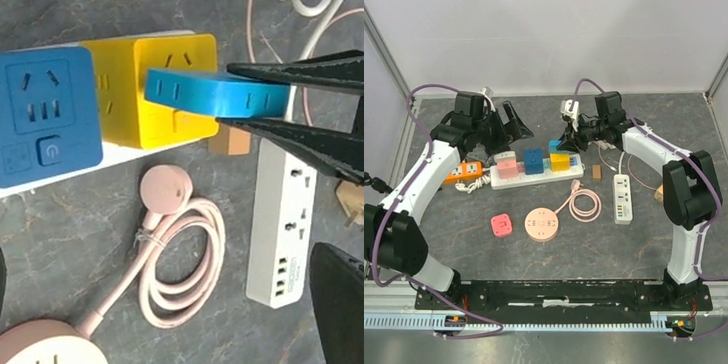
Relative to the camera, point (65, 97) sits at a depth of 248 mm.
Measured from the camera, point (111, 64) is 283 mm away.
From the look of it, point (9, 89) is 229 mm from the camera.
